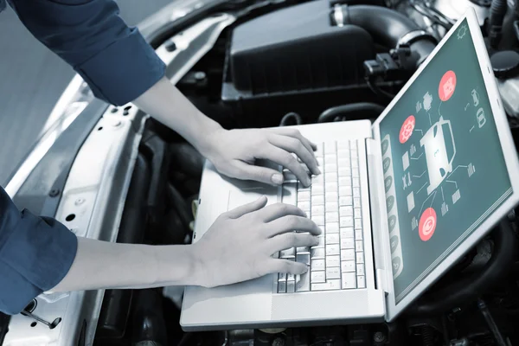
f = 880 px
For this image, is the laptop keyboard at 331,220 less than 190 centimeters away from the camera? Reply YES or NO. YES
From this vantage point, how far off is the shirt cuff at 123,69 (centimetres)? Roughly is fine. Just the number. 144
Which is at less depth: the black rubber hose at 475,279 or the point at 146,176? black rubber hose at 475,279
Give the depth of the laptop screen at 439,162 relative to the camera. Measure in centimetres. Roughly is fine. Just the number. 126
